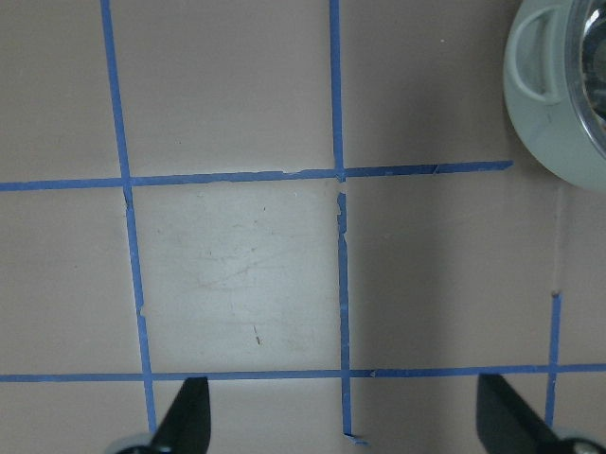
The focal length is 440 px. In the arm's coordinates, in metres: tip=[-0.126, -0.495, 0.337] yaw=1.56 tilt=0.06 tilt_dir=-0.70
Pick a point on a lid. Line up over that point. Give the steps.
Lid: at (588, 101)
Going straight down, the gripper lands at: (328, 233)
Gap right in the image ≈ 0.204 m
Gap up in the image ≈ 0.126 m
Image right, in the arm's axes = (cos(yaw), sin(yaw)) = (cos(1.56), sin(1.56)) = (0.011, 1.000)
Image up, in the arm's axes = (-sin(yaw), cos(yaw)) = (-1.000, 0.011)
Move = gap right × image right + gap up × image up = 0.204 × (0.011, 1.000) + 0.126 × (-1.000, 0.011) = (-0.124, 0.205) m
Goal = tip + move = (-0.126, -0.495) + (-0.124, 0.205) = (-0.250, -0.290) m
Distance to move = √((-0.124)² + 0.205²) = 0.240 m
Lined up before moving (within 0.02 m)? 0.240 ≥ 0.02, so no
